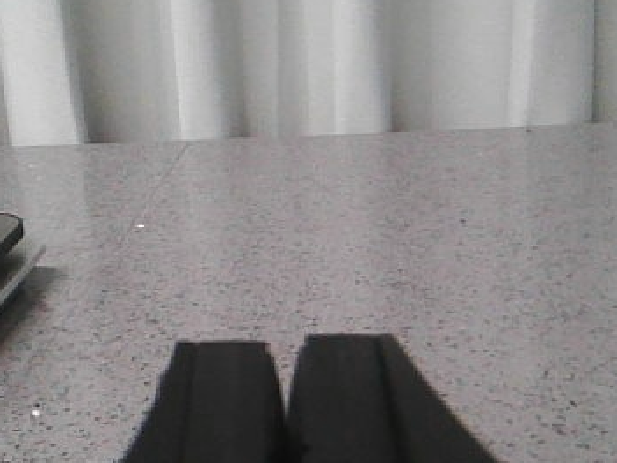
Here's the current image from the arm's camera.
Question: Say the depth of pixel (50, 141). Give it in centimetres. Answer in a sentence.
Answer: Measured from the camera, pixel (50, 141) is 73.0 cm away.

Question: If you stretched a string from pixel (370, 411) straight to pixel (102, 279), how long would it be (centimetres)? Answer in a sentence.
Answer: Between pixel (370, 411) and pixel (102, 279), the distance is 38.4 cm.

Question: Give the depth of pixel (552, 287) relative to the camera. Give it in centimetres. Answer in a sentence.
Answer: Seen from the camera, pixel (552, 287) lies at a depth of 42.4 cm.

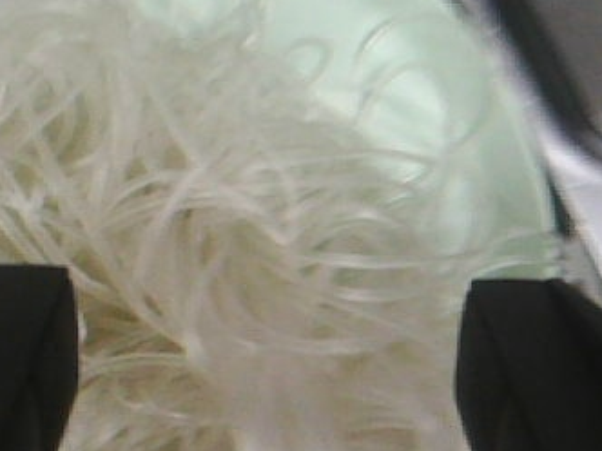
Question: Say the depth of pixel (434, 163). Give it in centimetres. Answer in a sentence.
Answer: Measured from the camera, pixel (434, 163) is 20.7 cm away.

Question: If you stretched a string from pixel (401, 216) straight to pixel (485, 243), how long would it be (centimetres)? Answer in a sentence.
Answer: Between pixel (401, 216) and pixel (485, 243), the distance is 2.0 cm.

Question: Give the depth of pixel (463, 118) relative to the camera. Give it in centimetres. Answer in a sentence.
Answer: Seen from the camera, pixel (463, 118) lies at a depth of 20.8 cm.

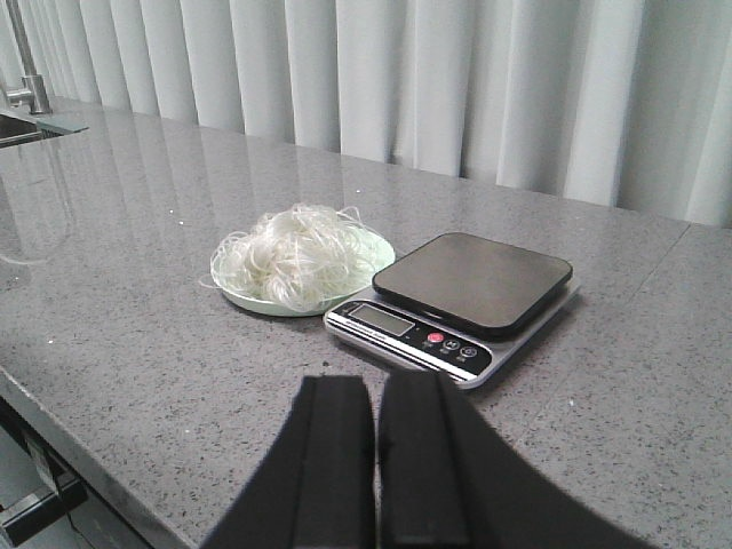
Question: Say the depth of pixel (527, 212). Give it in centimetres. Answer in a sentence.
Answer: Measured from the camera, pixel (527, 212) is 72.6 cm away.

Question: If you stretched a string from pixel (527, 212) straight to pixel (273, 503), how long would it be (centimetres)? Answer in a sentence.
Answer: Between pixel (527, 212) and pixel (273, 503), the distance is 69.7 cm.

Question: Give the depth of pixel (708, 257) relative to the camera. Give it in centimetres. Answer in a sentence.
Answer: Seen from the camera, pixel (708, 257) lies at a depth of 59.3 cm.

